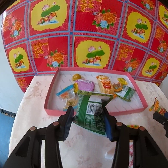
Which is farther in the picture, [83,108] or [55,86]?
[55,86]

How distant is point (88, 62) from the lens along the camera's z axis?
0.876ft

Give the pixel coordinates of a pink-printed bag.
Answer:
(132, 154)

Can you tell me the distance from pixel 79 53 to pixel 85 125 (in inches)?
8.50

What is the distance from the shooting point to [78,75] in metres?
0.264

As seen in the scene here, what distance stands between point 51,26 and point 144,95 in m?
0.401

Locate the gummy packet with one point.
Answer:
(156, 107)

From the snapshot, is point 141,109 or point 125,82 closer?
point 141,109

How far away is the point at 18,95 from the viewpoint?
363 millimetres

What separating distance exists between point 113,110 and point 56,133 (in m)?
0.173

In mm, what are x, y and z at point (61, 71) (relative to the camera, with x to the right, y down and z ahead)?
(-80, -45, 280)

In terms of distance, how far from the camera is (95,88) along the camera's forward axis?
0.247 meters

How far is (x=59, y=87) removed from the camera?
23.9 centimetres

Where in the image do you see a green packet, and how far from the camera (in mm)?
[126,92], 208 mm

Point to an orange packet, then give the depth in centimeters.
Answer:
[105, 85], 23.1 centimeters

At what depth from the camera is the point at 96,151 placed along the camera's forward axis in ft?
0.378

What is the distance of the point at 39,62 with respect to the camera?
0.246m

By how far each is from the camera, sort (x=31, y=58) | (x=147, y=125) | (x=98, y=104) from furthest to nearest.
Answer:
(x=31, y=58)
(x=147, y=125)
(x=98, y=104)

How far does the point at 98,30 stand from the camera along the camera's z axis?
0.627ft

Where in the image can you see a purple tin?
(85, 86)

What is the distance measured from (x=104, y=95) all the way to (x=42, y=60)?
24.2cm

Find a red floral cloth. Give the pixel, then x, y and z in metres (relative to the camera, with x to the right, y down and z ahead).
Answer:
(92, 32), at (0.024, -0.151, 0.195)

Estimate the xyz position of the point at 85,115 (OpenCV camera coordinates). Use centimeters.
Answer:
(0.1, 3.6, 8.6)
